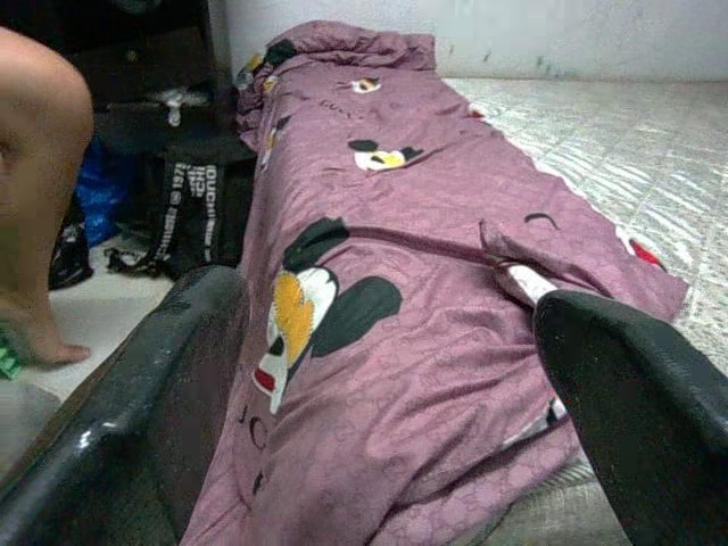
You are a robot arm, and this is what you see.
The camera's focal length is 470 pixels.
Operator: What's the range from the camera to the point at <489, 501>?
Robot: 28.5 cm
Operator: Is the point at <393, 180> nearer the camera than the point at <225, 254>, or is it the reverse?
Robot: the point at <393, 180>
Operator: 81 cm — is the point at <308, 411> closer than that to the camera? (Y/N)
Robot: Y
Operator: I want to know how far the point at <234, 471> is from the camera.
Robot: 64.4 cm
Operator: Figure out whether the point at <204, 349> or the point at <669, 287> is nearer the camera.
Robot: the point at <204, 349>
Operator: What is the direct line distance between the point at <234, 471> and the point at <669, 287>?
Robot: 59.1 cm
